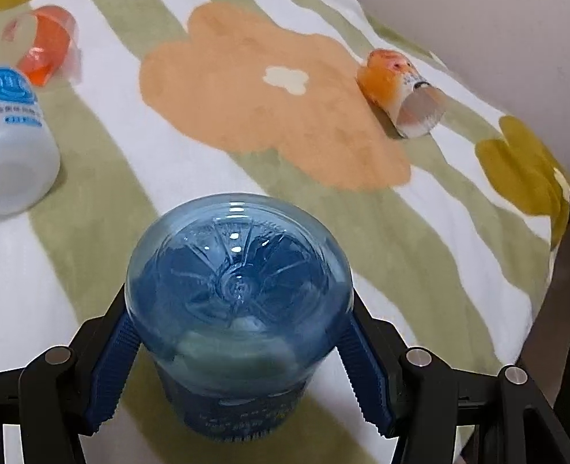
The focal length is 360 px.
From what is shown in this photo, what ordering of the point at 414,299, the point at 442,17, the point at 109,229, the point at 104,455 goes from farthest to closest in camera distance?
1. the point at 442,17
2. the point at 414,299
3. the point at 109,229
4. the point at 104,455

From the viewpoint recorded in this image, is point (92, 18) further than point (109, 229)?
Yes

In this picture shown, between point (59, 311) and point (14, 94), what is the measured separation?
116mm

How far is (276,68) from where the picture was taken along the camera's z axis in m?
0.343

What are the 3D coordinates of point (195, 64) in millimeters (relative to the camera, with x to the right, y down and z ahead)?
(-82, -159, 305)

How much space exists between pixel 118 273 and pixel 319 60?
0.336 metres

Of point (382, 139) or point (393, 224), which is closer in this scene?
point (393, 224)

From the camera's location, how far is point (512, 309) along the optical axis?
248mm

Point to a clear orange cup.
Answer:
[45, 43]

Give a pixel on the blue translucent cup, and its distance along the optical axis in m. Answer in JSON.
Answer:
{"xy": [237, 306], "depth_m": 0.091}

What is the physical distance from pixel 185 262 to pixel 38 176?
0.411ft

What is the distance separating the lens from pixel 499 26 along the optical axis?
1.576 ft

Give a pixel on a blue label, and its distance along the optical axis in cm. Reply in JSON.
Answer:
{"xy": [7, 86], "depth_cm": 13.6}

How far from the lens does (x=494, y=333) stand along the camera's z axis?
0.737ft

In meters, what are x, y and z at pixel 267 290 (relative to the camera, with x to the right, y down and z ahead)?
(-0.004, 0.015, 0.095)

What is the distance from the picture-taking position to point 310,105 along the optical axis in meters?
0.319

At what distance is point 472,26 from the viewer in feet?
1.700

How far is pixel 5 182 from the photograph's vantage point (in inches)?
5.55

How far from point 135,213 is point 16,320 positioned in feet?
0.287

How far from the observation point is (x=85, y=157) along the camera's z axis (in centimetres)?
19.5
